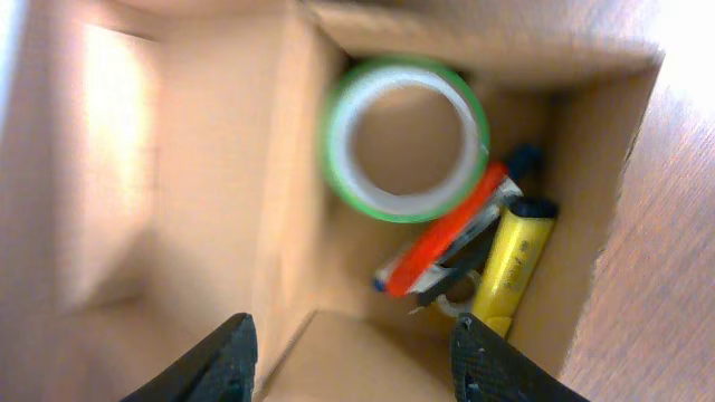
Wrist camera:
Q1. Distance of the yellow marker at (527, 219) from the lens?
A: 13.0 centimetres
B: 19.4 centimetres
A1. B

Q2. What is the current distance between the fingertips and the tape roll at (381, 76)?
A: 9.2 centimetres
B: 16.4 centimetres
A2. B

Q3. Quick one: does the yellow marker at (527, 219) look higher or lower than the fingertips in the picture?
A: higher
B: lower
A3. A

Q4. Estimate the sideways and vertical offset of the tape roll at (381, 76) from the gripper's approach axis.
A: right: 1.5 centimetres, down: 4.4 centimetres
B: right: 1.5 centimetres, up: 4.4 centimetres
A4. B

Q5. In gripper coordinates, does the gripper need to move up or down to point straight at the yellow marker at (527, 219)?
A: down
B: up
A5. A

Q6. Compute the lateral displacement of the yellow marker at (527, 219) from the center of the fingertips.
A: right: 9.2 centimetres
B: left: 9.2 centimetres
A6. A

